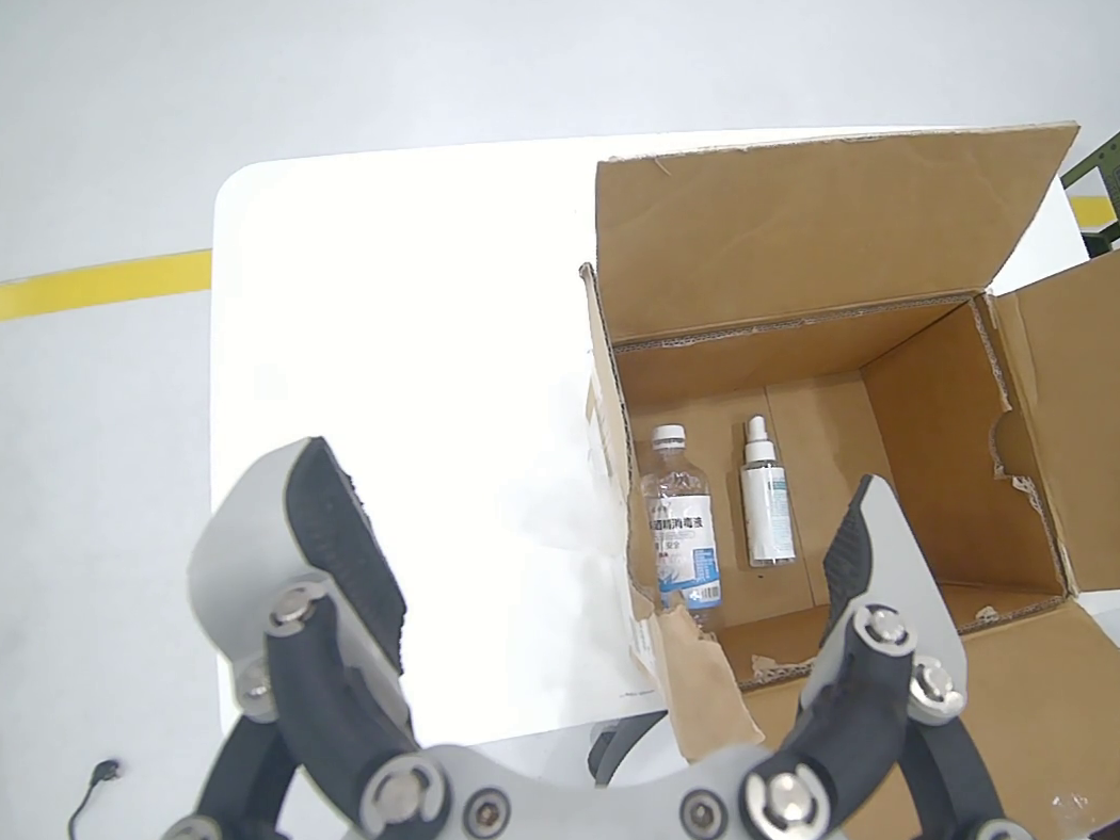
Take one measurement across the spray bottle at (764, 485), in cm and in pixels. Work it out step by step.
True size ~ 14.0 cm
Edges: (757, 415), (773, 565)
Size in pixels = sqrt((773 - 757)**2 + (565 - 415)**2) = 151 px
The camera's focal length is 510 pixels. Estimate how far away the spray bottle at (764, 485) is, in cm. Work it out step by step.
Depth = focal length * true size / size in pixels = 510 * 14.0 / 151 = 47.3 cm
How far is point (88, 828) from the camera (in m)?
0.891
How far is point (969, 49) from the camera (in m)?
1.451
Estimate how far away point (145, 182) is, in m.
1.151
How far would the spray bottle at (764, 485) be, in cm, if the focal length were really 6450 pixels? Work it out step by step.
Depth = focal length * true size / size in pixels = 6450 * 14.0 / 151 = 598.0 cm
